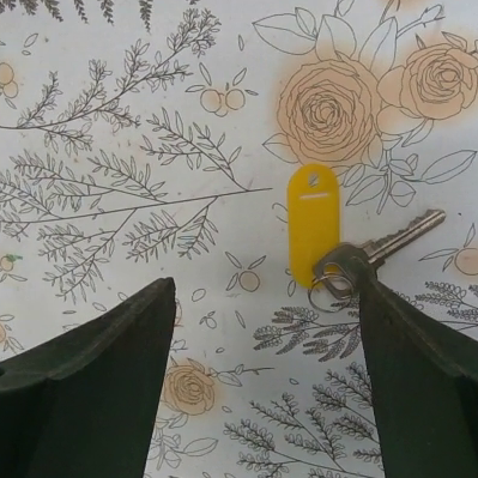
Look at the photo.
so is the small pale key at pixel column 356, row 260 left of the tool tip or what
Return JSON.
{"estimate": false}
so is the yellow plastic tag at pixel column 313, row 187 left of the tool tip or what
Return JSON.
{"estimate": false}
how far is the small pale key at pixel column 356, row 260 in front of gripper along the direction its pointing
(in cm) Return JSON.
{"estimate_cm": 2.9}
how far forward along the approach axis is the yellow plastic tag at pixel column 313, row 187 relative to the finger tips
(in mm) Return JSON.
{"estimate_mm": 52}
